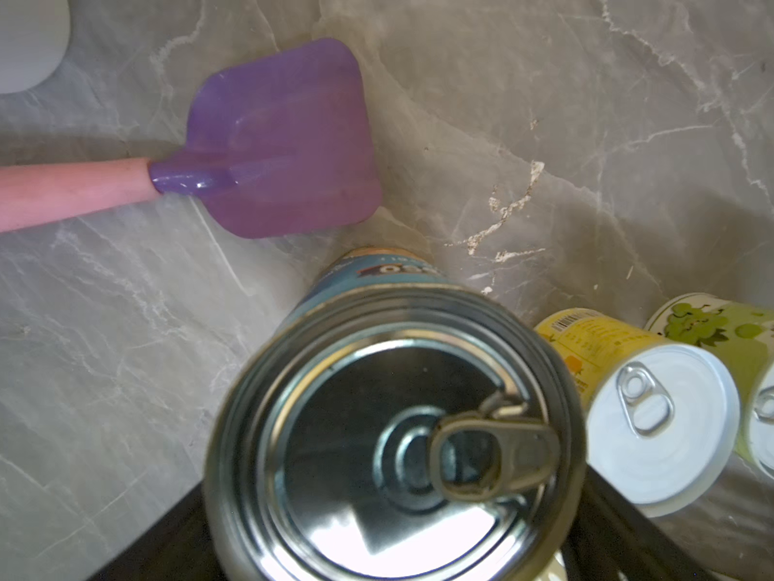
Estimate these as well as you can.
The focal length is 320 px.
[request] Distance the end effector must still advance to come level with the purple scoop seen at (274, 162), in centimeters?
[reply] 9.6 cm
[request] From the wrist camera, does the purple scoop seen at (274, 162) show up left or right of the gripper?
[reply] Left
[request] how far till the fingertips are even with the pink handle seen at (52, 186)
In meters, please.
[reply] 0.072 m
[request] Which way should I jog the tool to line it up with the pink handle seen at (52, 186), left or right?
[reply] Left
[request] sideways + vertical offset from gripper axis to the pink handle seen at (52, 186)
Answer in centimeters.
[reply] Left 14.2 cm, up 6.1 cm
